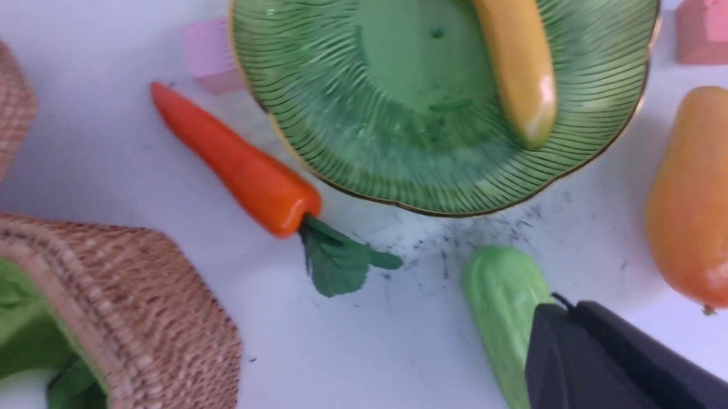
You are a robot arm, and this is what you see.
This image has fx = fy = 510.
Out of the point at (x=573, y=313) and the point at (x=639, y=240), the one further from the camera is the point at (x=639, y=240).
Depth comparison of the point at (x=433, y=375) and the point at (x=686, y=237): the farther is the point at (x=433, y=375).
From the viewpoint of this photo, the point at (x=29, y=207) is 35.7 centimeters away.
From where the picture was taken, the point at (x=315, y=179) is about 33.7 centimeters away.
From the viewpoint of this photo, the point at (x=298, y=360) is 33.0 centimeters away.
